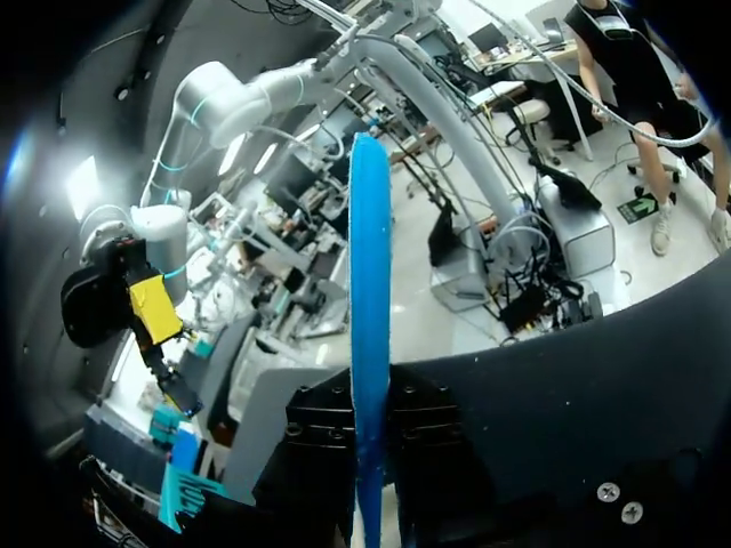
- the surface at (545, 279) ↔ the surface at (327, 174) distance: 3.9 m
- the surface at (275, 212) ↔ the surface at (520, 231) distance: 4.2 m
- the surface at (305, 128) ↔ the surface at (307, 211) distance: 4.1 m
